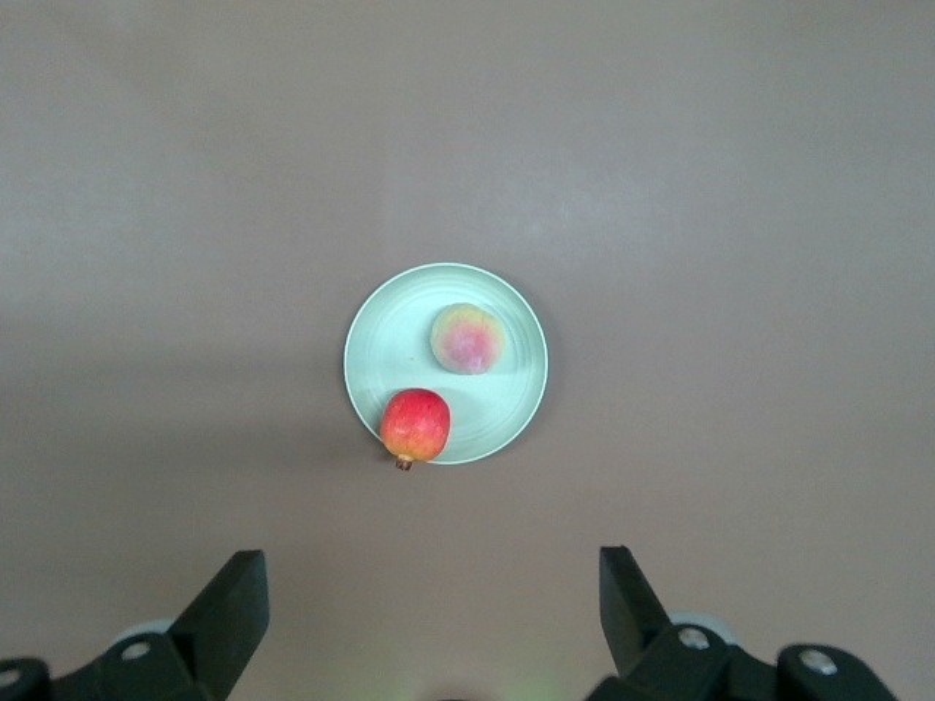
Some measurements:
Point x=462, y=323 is 4.8 centimetres above the table.
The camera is 64.2 centimetres above the table.
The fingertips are 48.8 centimetres off the table.
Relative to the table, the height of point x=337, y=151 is 0.0 centimetres.
